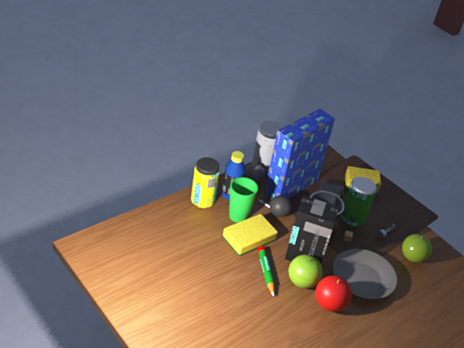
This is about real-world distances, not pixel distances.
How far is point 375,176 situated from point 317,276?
440 millimetres

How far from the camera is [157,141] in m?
3.08

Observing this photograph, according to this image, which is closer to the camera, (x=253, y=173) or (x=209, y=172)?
(x=209, y=172)

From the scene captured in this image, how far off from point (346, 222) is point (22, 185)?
4.864ft

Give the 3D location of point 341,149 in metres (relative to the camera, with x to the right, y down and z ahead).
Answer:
(0.509, -0.112, 3.212)

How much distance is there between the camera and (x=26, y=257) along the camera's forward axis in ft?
8.18

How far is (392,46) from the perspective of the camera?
4009 mm

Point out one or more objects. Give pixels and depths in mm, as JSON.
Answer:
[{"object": "ball", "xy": [255, 173], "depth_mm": 1845}, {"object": "bottle", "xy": [233, 172], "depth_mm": 1766}]

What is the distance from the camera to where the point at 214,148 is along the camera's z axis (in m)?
3.10

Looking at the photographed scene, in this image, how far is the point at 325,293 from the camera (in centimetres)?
154.9

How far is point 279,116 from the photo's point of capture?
3346 mm

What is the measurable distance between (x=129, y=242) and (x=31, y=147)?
1.44 m

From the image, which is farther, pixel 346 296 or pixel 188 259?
pixel 188 259

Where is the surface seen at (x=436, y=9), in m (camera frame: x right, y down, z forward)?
(1.311, -1.060, 4.457)

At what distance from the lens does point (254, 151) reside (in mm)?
1894

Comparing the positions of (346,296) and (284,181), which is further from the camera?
(284,181)

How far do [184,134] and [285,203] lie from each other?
1.44 meters

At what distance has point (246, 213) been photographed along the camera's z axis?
175.0 cm
